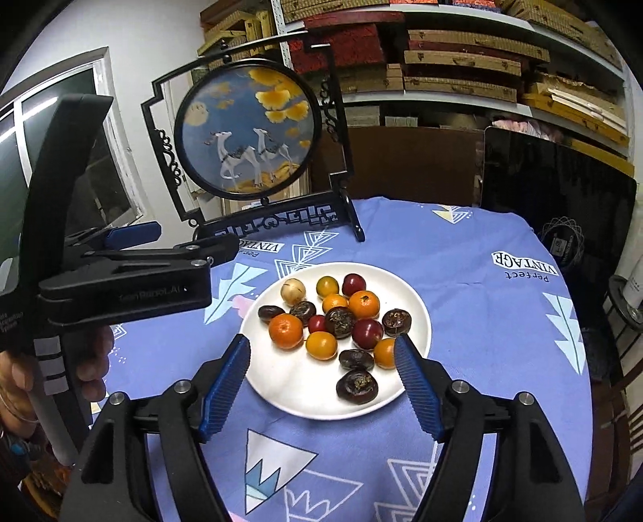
Operator: camera to the spot at pixel x=349, y=192 distance pls
Give it in cm. Reply in plain English.
Robot: The estimated depth of the spot at pixel x=349, y=192 from the camera is 123.3 centimetres.
Operator: What depth would a depth sensor at the camera report for the spot at pixel x=339, y=147? Give it in cm. Reply in plain English.
Robot: The spot at pixel x=339, y=147 sits 46.6 centimetres from the camera.
Operator: Estimate, in the real 3D scene, the distance from the spot at pixel x=412, y=463 to the spot at pixel x=179, y=198. Give it in cm. Reply in plain English.
Robot: From the spot at pixel x=412, y=463 to the spot at pixel x=179, y=198 it is 62.0 centimetres.
Operator: Taking depth into account, what's the distance between the spot at pixel x=447, y=165 and the spot at pixel x=349, y=192? Give it in cm. Reply in plain English.
Robot: As the crow flies, the spot at pixel x=447, y=165 to the spot at pixel x=349, y=192 is 51.6 centimetres.
